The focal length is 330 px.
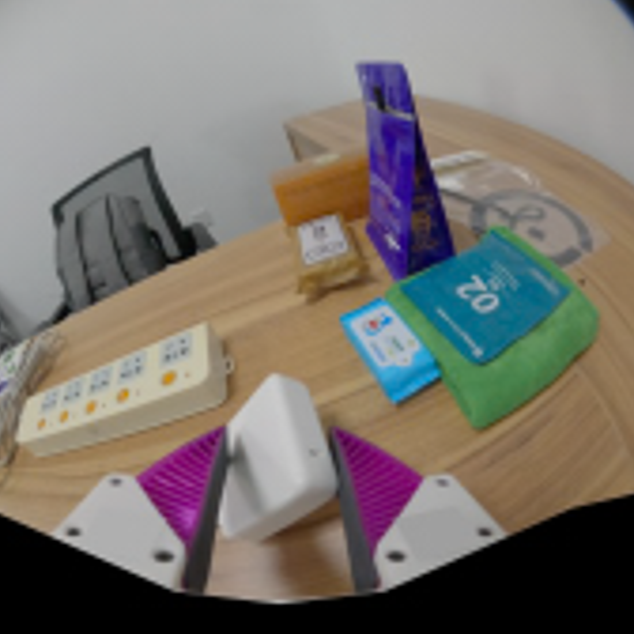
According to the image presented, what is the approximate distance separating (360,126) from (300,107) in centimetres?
75.1

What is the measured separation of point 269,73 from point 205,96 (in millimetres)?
298

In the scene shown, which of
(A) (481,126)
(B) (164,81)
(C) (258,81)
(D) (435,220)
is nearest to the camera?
(D) (435,220)

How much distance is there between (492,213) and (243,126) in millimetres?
1279

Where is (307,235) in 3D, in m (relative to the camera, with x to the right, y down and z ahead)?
(-0.009, -0.085, 0.340)

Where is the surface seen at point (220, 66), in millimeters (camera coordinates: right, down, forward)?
(-372, -1057, 1045)

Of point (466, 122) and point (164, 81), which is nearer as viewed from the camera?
point (466, 122)

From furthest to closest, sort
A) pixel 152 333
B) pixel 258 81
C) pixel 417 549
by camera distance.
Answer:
pixel 258 81
pixel 152 333
pixel 417 549

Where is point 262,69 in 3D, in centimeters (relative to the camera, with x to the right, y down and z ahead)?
(-20.4, -106.3, 111.3)

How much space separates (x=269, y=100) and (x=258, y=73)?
139mm

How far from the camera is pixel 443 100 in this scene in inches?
31.65

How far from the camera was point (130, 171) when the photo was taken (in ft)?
2.629

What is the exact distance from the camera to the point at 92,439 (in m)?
0.241

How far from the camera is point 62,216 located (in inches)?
31.02

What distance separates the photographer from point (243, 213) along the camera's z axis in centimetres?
151.1

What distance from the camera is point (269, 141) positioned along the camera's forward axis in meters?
1.337

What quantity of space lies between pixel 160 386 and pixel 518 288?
0.958 ft

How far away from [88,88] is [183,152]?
56.8 centimetres

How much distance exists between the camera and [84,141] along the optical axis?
1014mm

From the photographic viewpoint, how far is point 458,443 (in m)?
0.186

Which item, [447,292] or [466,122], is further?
[466,122]

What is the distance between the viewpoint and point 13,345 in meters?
1.323

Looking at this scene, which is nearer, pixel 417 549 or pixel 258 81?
pixel 417 549
